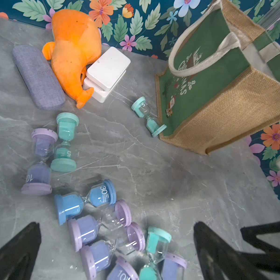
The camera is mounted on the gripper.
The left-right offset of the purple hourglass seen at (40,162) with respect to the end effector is 131mm left.
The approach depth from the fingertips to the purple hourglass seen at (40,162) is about 153mm.
